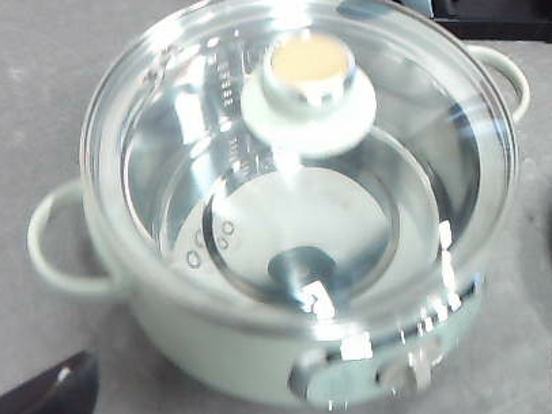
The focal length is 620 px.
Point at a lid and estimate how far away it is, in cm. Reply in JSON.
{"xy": [298, 148], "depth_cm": 30.7}
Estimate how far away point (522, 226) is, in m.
0.492
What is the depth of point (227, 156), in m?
0.439
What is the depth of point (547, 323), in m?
0.449
